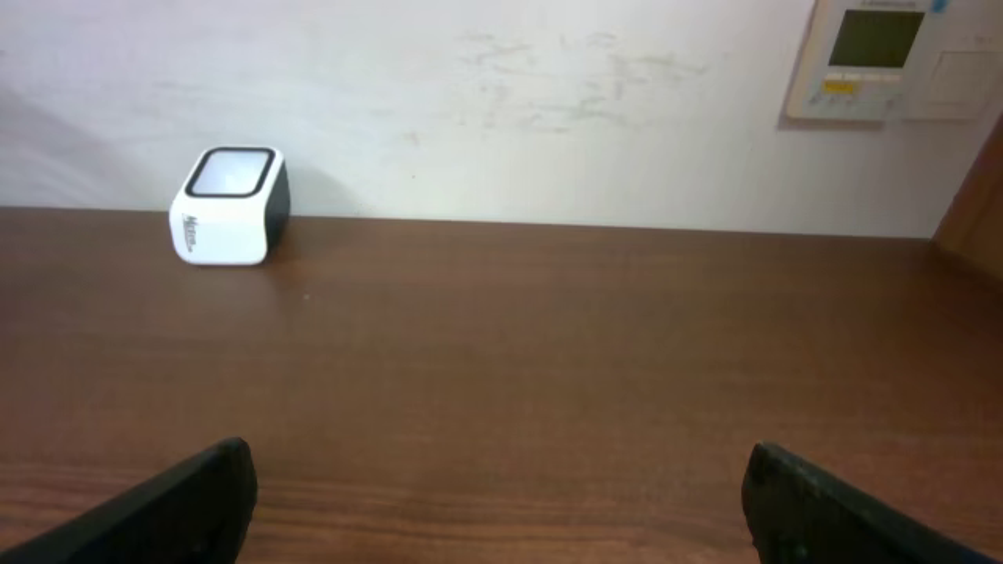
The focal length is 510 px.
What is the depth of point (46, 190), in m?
0.620
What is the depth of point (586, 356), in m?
0.402
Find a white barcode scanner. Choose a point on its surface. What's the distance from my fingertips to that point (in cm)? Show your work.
Where the fingertips would meet: at (495, 466), depth ~ 9.5 cm
White barcode scanner: at (231, 201), depth ~ 49.3 cm
Forward = object depth - fingertip depth = 49.3 - 9.5 = 39.8 cm
Right of the fingertips ~ -25.9 cm
Down from the fingertips ~ -11.2 cm
Total distance = sqrt(forward**2 + right**2 + down**2) = sqrt(39.8**2 + (-25.9)**2 + (-11.2)**2) = 48.8 cm
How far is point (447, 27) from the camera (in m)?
0.532
